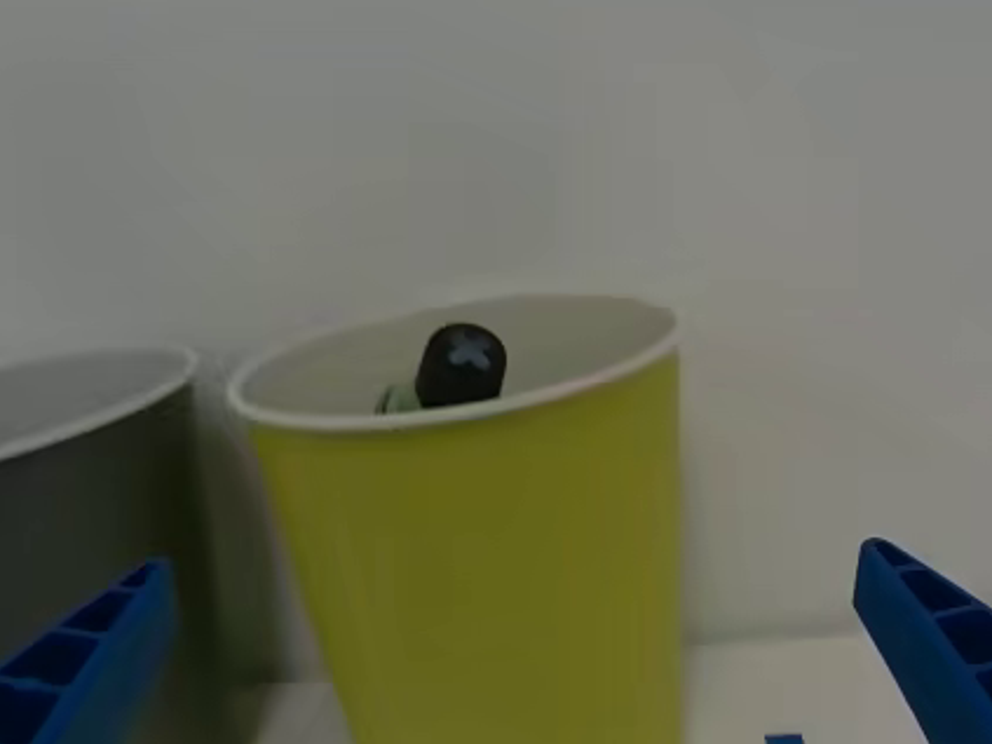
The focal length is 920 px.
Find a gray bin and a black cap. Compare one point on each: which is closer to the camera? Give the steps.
Gray bin: pixel (52, 487), depth: about 37.0 cm
Black cap: pixel (456, 362), depth: about 32.6 cm
Depths: 32.6 < 37.0
Closer to the camera: black cap
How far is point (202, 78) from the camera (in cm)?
47.9
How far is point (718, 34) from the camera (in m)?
0.467
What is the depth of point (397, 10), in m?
0.470
